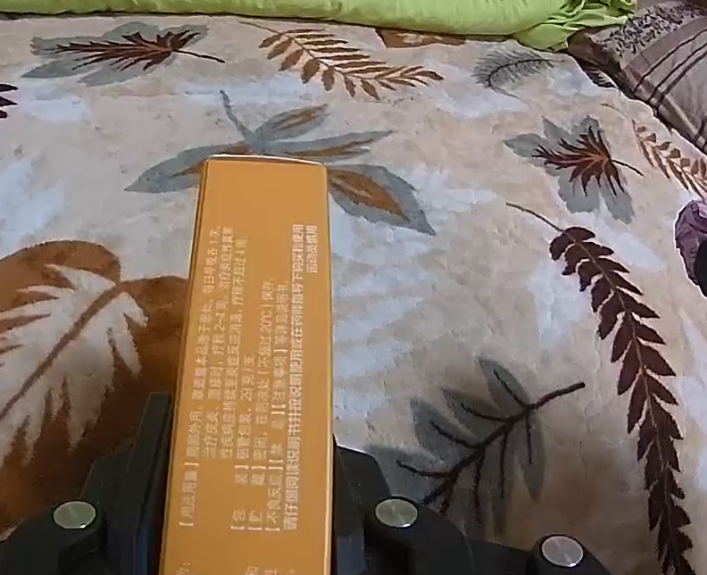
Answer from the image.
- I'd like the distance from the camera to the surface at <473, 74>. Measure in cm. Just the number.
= 50.1
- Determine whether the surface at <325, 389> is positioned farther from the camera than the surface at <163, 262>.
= no
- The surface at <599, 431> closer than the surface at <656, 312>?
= yes
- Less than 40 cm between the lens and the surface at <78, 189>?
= yes
